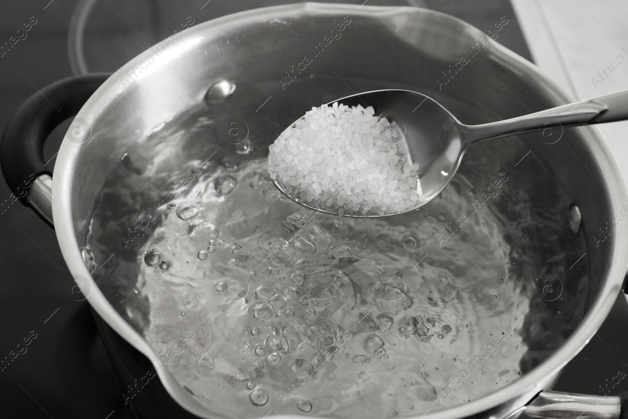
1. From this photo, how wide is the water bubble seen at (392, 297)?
Approx. 1.5 cm.
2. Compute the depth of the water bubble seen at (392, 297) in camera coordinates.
Approx. 32.0 cm.
